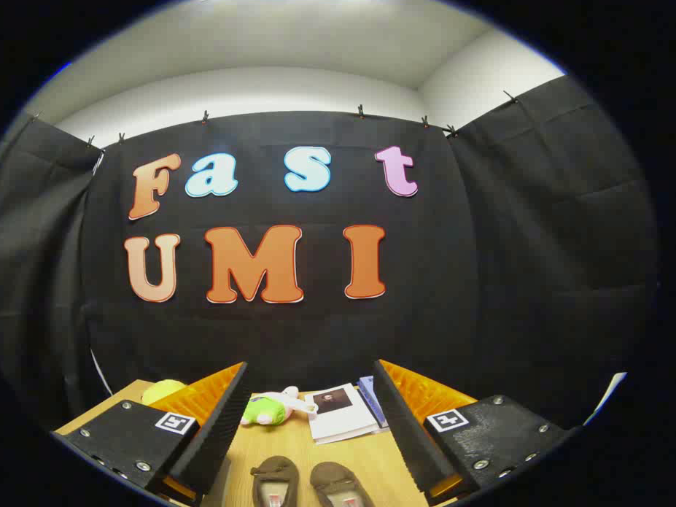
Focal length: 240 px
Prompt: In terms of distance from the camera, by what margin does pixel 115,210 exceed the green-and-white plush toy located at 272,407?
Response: 269 millimetres

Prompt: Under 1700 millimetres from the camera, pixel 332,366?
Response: yes

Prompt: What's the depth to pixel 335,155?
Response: 963 millimetres

